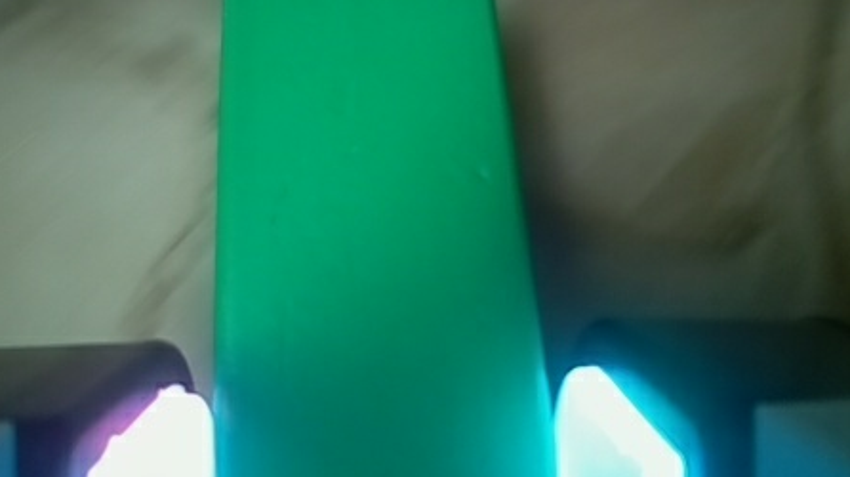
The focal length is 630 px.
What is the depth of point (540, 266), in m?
0.096
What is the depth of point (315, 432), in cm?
7.1
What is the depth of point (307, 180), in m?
0.079
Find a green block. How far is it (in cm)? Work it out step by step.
Location: (387, 456)
Opposite edges: (218, 278), (529, 264)
Size in pixels = √((529 − 218)² + (278 − 264)²) = 311 px
Real size ≈ 3.8 cm
Depth = focal length × real size / size in pixels = 630 × 3.8 / 311 = 7.7 cm
